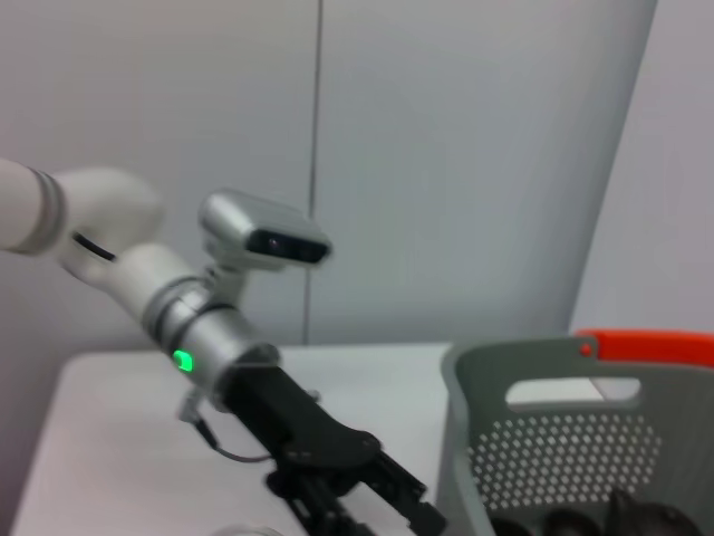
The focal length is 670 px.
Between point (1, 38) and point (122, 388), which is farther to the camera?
point (122, 388)

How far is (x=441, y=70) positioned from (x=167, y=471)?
45.3 cm

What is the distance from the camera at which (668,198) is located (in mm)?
657

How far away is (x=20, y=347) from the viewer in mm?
755

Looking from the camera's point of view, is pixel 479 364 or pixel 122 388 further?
pixel 122 388

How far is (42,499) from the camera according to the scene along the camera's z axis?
1.861ft

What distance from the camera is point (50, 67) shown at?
0.604 meters

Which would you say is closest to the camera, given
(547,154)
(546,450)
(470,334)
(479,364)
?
(479,364)

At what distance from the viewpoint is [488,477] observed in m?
0.550

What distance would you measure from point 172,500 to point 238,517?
0.194 feet

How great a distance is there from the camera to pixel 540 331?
862mm

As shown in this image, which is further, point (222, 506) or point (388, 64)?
point (388, 64)

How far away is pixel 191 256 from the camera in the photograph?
28.60 inches

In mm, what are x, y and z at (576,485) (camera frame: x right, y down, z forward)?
(179, 180, 574)

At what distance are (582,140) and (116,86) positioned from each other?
18.64 inches

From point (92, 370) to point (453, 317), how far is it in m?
0.414

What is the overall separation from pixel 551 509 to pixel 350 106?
41.2 cm

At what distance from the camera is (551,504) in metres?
0.578

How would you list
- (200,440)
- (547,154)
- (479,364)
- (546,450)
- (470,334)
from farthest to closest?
(470,334)
(547,154)
(200,440)
(546,450)
(479,364)

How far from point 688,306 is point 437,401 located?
0.864 feet

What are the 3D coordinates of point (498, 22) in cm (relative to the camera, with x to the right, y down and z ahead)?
(12.7, -23.5, 64.7)

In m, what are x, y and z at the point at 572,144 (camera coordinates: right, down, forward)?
(0.224, -0.136, 0.731)

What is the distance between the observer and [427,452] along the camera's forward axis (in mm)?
655
